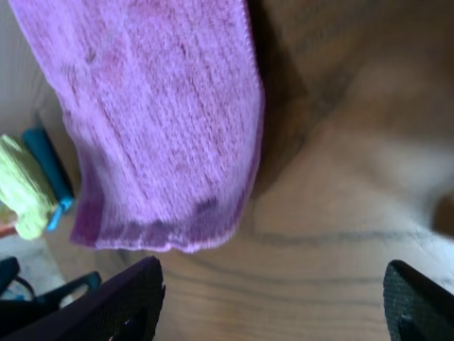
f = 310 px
The arm's lateral step to align the jaws with the purple cloth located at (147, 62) is 3.0 inches left.
The fingertips would draw even with the purple cloth after a forward move of 4.8 inches.
